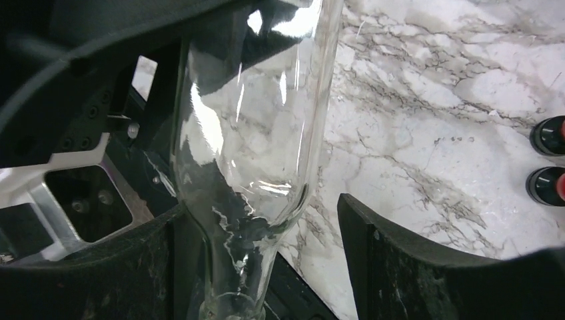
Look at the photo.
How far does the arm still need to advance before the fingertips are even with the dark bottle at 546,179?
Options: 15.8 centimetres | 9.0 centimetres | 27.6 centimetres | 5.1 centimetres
9.0 centimetres
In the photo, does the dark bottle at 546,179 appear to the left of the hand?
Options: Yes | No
No
